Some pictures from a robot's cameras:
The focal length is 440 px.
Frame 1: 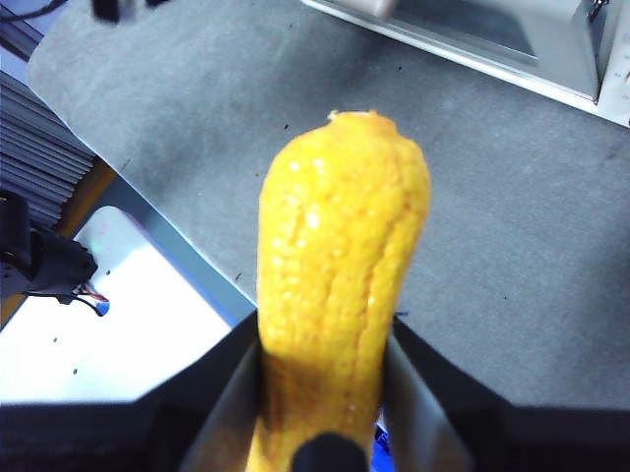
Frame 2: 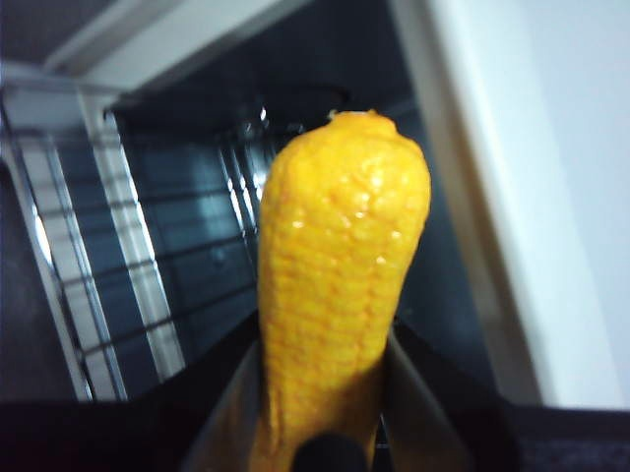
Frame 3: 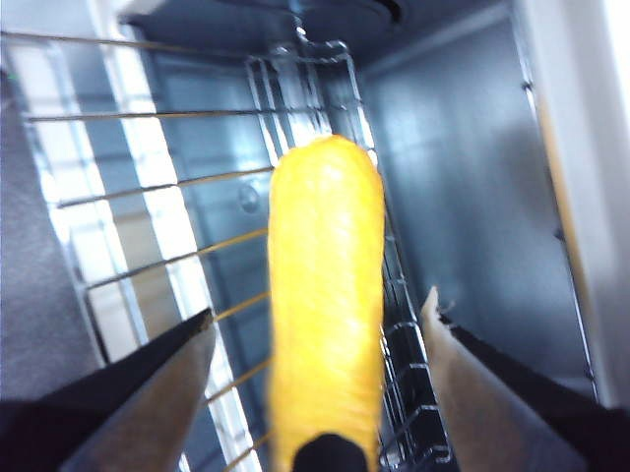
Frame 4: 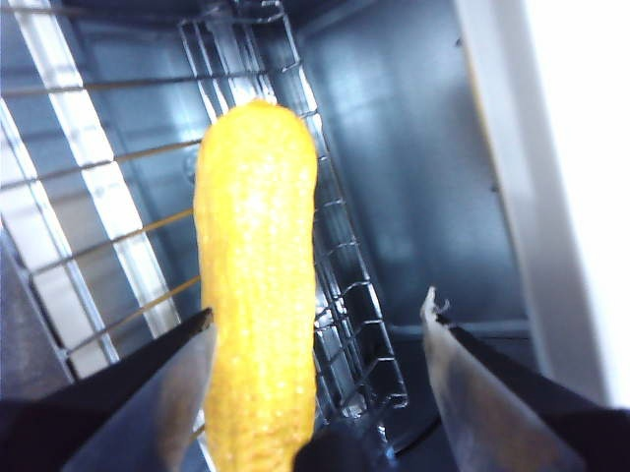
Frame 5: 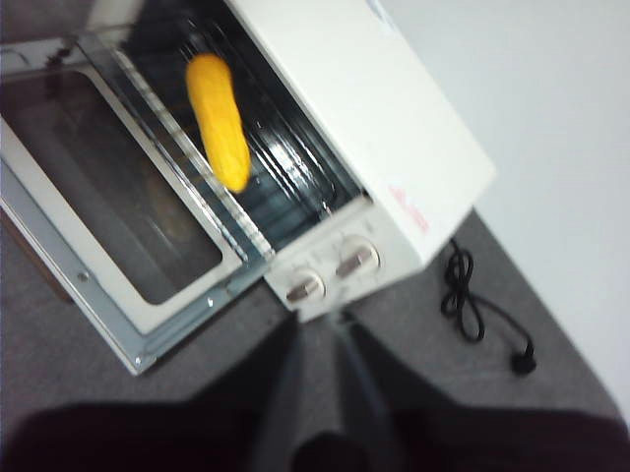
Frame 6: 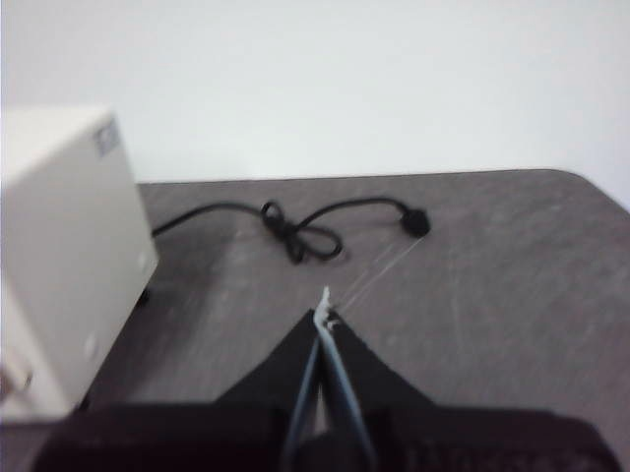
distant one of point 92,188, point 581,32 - Point 581,32
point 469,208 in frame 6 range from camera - 0.641 m
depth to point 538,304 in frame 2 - 0.117 m
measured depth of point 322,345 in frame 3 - 0.113 m
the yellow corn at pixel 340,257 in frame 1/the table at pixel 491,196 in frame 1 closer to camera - The yellow corn
